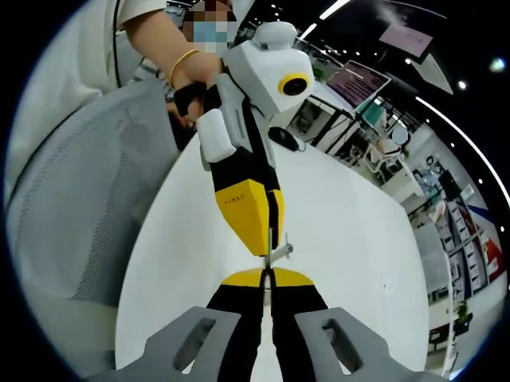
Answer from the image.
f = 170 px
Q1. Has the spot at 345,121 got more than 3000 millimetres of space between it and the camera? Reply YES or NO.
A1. NO

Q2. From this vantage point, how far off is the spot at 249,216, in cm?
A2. ~10.0 centimetres

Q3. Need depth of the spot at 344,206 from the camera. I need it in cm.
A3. ~45.1 centimetres

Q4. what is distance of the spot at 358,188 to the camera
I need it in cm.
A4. ~56.9 centimetres

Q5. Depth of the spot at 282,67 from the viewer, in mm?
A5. ~101 millimetres

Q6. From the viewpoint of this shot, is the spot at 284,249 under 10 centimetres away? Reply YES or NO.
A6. NO

